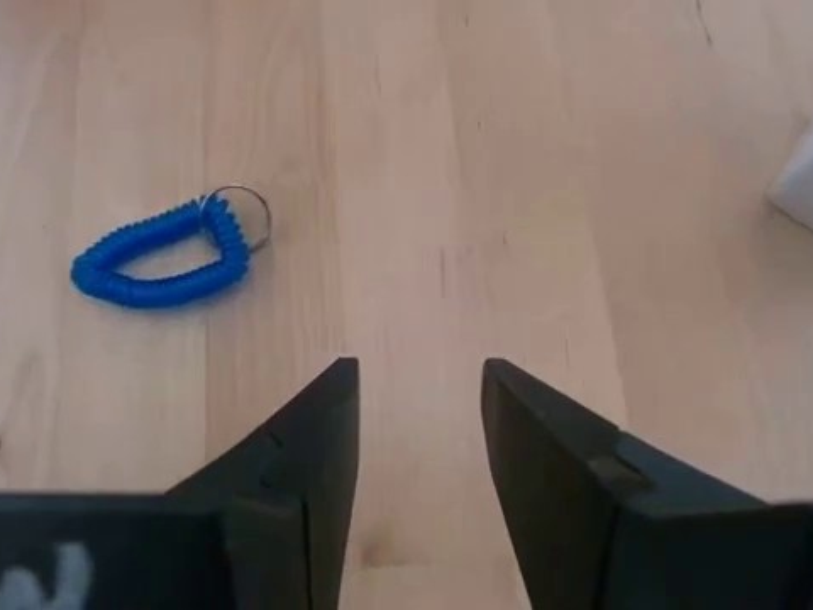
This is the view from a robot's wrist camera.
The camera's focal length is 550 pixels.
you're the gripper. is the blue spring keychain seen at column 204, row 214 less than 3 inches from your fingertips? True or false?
false
